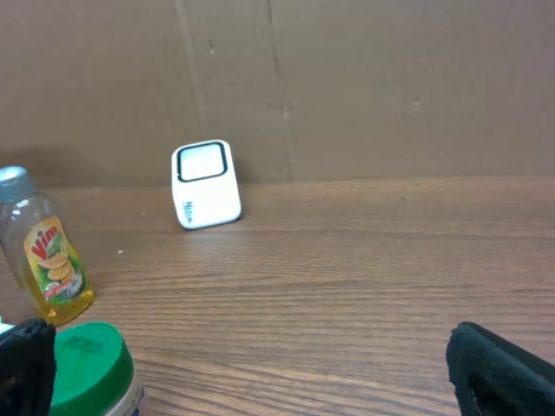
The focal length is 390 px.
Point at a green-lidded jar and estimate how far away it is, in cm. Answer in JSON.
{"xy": [99, 390], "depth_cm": 22.6}
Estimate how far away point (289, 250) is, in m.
0.47
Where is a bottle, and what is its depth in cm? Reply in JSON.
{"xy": [40, 253], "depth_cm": 37.8}
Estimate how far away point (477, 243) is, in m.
0.42
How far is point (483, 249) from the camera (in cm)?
41.0
